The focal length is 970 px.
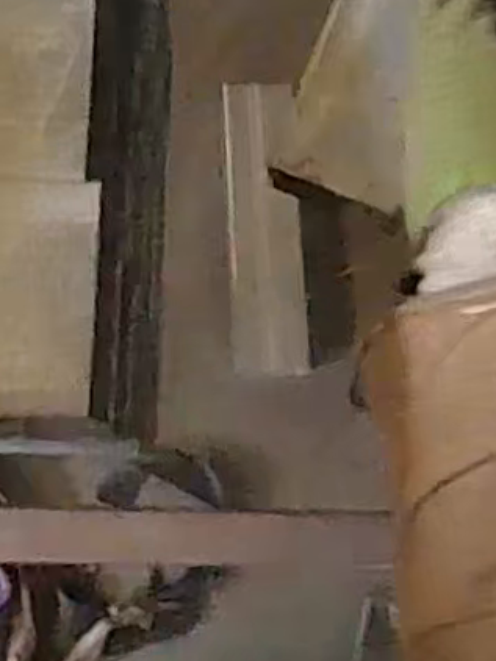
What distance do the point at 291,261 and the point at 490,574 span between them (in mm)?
976

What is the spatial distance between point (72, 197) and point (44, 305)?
0.122ft

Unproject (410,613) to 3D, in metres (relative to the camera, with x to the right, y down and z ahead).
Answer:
(0.060, 0.103, 0.360)

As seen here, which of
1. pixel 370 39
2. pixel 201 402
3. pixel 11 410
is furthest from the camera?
pixel 201 402

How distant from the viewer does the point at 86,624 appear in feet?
4.29

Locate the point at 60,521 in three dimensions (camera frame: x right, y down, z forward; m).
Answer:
(-0.248, 0.251, 1.305)

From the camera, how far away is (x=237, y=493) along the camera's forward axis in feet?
4.36

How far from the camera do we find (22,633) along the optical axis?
1.30 meters

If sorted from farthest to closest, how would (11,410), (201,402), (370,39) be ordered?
(201,402), (370,39), (11,410)

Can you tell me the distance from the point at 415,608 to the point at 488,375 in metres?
0.09

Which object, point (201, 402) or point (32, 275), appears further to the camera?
point (201, 402)

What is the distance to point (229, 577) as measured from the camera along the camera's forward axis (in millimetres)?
1325

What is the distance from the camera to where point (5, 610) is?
1299mm

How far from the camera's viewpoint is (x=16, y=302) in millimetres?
319

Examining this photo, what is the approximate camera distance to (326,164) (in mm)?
387

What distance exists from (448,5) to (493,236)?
0.09 metres

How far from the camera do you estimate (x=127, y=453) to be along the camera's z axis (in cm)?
133.0

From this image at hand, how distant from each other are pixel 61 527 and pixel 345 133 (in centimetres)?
101.8

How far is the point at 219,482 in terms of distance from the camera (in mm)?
1328

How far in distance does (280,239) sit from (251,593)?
476 mm

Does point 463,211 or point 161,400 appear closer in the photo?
point 463,211

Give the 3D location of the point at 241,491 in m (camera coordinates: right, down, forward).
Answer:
(-0.008, 0.216, 1.329)

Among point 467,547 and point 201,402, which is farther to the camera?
point 201,402
